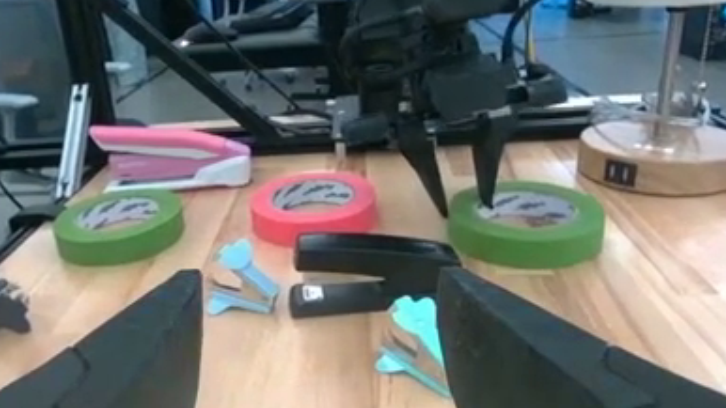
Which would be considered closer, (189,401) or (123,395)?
(123,395)

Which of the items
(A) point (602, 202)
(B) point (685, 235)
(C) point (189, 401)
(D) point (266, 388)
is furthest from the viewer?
(A) point (602, 202)

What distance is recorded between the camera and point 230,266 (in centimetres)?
42.1

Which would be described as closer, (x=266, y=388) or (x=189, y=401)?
(x=189, y=401)

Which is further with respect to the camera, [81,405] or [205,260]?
[205,260]

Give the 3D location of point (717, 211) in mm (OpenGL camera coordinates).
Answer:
(294, -6, -565)

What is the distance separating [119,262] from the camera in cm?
51.1

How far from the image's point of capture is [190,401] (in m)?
0.09

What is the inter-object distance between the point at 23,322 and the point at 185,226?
192 millimetres

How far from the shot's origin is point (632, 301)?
44.4 centimetres

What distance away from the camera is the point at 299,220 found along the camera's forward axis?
522 mm

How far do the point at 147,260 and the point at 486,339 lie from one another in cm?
47.2

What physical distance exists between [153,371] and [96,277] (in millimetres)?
468

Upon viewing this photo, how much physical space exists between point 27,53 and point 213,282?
7.828 feet

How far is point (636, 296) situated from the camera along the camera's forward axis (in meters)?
0.45

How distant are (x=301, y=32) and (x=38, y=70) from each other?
1620mm

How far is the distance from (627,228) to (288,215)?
0.28m

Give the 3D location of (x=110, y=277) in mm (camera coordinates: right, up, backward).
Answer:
(-213, -62, -490)

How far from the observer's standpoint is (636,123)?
0.68 metres

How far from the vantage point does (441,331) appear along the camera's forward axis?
108 millimetres

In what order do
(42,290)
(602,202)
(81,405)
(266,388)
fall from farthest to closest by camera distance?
(602,202) → (42,290) → (266,388) → (81,405)

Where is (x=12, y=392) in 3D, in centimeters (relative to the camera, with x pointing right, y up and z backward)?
(-3.6, -1.9, -5.8)

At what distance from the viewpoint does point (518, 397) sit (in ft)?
0.28
